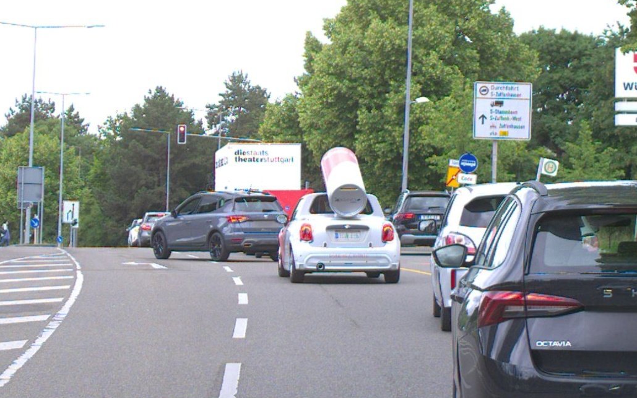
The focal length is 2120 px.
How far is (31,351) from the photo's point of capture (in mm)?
18031

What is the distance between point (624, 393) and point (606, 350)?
0.66 ft

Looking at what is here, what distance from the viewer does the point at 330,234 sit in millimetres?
32504

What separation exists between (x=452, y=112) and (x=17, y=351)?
55.2 m

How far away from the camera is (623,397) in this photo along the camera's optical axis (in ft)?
29.3

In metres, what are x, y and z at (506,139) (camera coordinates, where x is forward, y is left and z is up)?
(71.43, -6.29, 1.98)

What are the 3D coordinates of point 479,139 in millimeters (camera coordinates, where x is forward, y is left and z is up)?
(72305, -5461, 2012)

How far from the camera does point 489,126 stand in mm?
65408

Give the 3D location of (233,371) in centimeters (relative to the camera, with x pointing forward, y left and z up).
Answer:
(1631, 66, -132)

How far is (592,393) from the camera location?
9042 mm

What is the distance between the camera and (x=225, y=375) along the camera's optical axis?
16.0 meters

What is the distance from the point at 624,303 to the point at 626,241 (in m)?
0.33

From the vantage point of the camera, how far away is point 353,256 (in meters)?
32.5

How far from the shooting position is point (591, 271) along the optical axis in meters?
9.08

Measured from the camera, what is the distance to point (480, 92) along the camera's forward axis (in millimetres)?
72819
